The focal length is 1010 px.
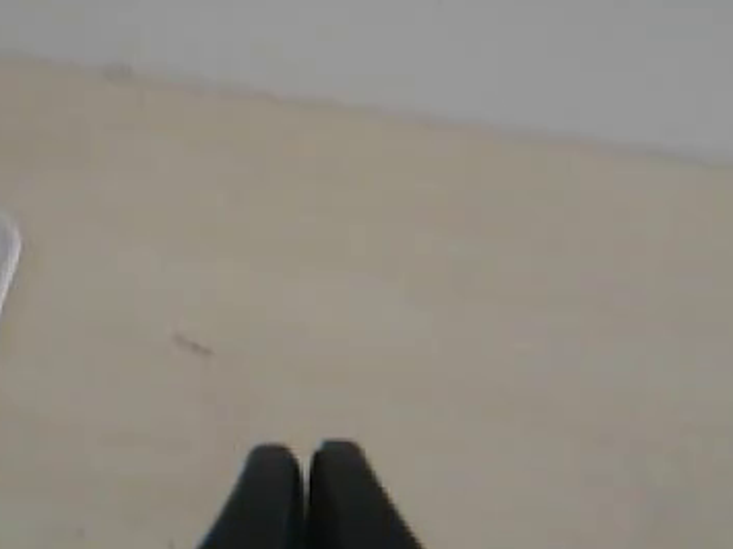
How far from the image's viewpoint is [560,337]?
55.4cm

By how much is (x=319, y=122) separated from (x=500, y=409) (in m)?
0.250

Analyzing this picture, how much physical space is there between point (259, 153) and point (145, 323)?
0.523 feet

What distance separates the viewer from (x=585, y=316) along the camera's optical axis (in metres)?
0.567

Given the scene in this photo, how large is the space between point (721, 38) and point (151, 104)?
358 mm

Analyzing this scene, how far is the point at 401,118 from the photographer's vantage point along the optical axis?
0.684 m

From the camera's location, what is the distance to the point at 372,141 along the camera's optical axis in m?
0.663

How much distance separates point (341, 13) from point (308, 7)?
0.069ft

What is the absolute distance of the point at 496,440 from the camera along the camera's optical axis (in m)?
0.501

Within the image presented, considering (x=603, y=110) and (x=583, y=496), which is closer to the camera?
(x=583, y=496)

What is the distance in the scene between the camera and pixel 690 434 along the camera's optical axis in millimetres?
516

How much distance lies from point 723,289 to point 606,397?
117 mm

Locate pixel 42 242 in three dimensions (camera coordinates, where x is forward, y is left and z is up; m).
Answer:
(0.565, 0.183, 0.018)

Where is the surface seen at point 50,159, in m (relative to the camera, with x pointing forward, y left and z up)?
(0.617, 0.195, 0.071)

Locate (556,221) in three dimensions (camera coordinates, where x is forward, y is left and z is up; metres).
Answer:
(0.622, -0.114, 0.032)

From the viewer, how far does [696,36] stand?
0.618 metres

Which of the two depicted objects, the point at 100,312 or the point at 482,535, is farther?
the point at 100,312

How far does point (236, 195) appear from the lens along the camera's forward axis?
2.005ft

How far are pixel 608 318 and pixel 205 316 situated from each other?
22.0 centimetres

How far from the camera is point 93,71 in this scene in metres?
0.689

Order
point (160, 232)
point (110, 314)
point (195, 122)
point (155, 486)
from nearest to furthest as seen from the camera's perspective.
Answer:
point (155, 486) < point (110, 314) < point (160, 232) < point (195, 122)

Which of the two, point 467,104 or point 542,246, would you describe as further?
point 467,104

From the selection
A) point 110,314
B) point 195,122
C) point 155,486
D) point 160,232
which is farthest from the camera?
point 195,122
